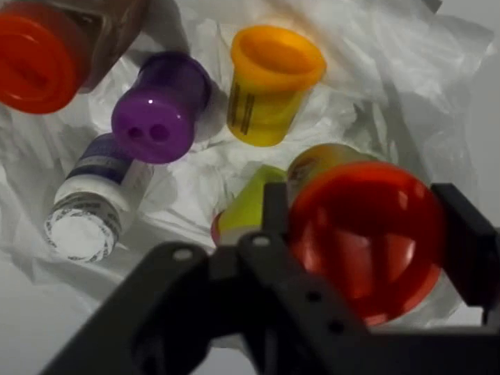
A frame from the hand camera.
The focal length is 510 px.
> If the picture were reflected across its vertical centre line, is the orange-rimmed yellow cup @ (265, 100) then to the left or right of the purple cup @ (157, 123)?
left
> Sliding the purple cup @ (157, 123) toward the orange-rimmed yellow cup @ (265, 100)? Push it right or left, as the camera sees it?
right
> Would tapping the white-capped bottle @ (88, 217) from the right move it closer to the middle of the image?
no
